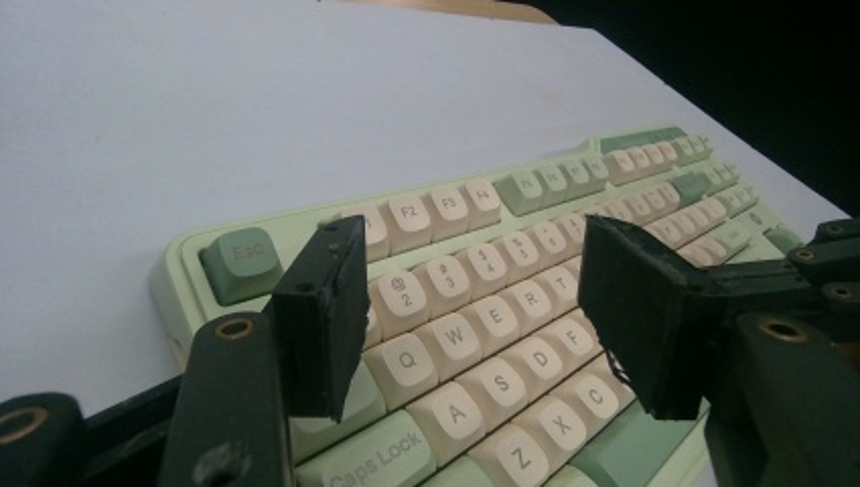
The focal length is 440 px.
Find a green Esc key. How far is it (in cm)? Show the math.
Position in the image: (240, 258)
Edge pixels: (207, 276), (276, 253)
Apparent size = √((276 - 207)² + (276 - 253)²) = 73 px
Physical size ≈ 2.0 cm
Distance from the camera = focal length · physical size / apparent size = 440 · 2.0 / 73 = 12.1 cm
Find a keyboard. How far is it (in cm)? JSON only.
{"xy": [491, 402], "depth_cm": 12.6}
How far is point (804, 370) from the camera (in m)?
0.056
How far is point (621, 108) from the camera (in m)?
0.415
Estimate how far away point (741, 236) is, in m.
0.253
